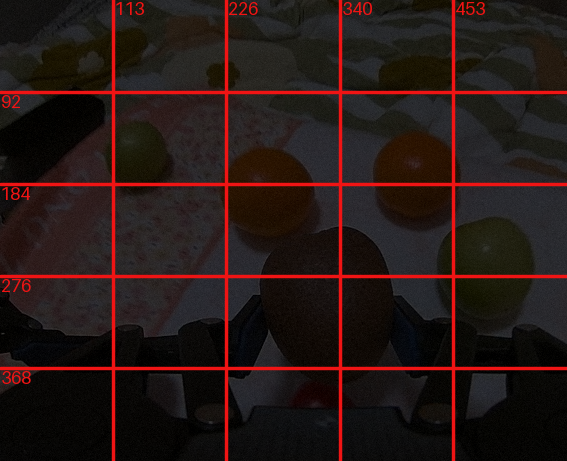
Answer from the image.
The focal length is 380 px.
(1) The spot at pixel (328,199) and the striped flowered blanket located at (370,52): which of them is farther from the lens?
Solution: striped flowered blanket located at (370,52)
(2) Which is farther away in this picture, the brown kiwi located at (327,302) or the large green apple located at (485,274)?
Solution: large green apple
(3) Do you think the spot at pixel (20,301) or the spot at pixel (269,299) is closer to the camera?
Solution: spot at pixel (269,299)
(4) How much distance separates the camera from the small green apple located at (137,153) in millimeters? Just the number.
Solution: 273
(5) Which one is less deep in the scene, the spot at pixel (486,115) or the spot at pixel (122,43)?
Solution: spot at pixel (486,115)
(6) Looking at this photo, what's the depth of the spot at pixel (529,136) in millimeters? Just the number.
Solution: 529
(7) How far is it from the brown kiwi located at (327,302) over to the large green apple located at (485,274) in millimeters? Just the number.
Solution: 93
